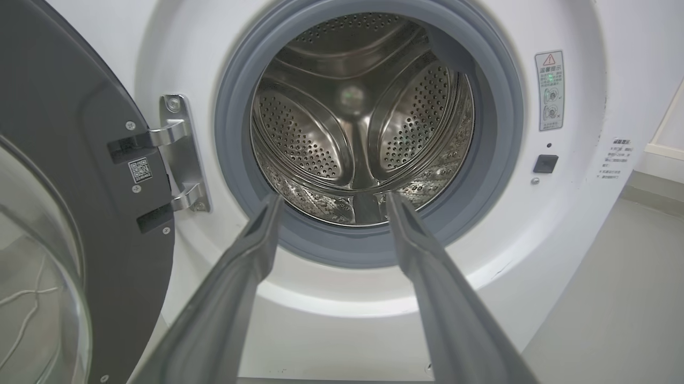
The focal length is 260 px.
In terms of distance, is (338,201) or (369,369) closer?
(369,369)

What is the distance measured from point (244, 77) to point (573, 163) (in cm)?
37.1

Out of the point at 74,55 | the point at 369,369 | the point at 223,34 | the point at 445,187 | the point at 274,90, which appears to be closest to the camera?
the point at 74,55

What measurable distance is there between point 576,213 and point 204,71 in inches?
17.74

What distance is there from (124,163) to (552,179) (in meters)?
0.451

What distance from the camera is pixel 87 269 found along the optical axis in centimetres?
22.1

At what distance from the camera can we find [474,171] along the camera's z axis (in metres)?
0.339

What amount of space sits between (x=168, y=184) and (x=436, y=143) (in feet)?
1.975

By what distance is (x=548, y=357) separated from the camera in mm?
576

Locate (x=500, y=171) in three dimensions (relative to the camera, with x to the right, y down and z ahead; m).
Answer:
(0.185, -0.024, 0.307)

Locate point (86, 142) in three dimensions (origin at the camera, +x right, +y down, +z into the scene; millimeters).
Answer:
(-200, -39, 199)

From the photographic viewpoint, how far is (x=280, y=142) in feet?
2.292

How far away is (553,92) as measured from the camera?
26.4 cm

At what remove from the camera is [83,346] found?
0.161m

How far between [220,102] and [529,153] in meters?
0.345

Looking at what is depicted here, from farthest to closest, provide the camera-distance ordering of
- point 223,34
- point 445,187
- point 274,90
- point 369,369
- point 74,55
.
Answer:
point 274,90, point 369,369, point 445,187, point 223,34, point 74,55

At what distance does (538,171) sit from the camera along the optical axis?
1.012 ft

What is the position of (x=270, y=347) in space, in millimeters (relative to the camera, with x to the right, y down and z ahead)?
(-124, 270, 461)

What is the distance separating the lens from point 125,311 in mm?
259

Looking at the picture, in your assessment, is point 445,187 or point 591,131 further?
point 445,187

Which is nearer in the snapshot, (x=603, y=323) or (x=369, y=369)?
(x=369, y=369)

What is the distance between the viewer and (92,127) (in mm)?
200

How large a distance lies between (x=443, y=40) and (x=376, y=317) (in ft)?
1.265
